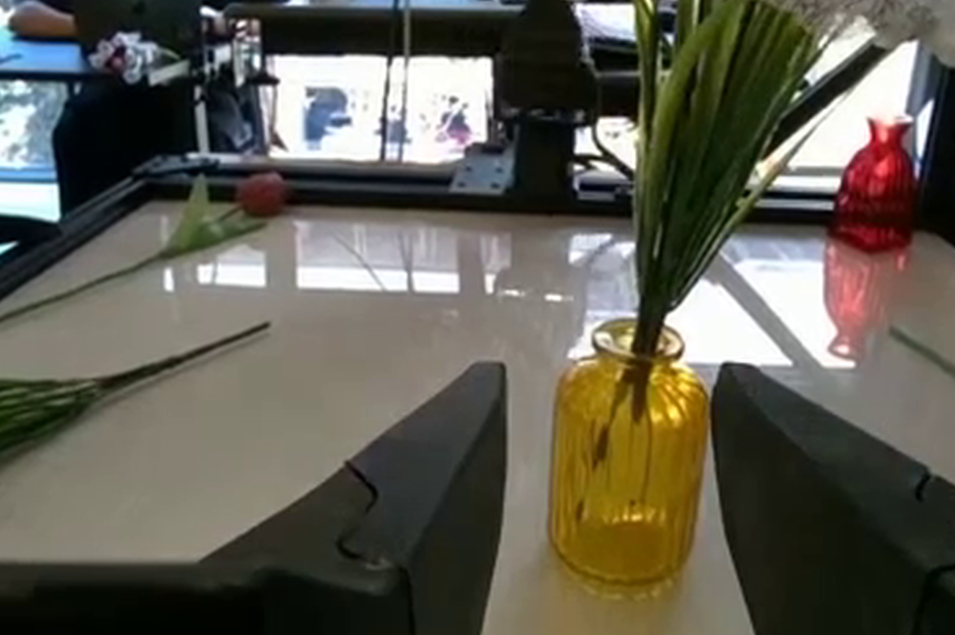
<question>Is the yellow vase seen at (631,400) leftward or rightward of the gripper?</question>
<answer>right</answer>
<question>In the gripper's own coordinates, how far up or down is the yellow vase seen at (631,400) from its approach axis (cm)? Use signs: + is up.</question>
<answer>-10.7</answer>
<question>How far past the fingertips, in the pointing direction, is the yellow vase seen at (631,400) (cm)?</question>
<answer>18.8</answer>
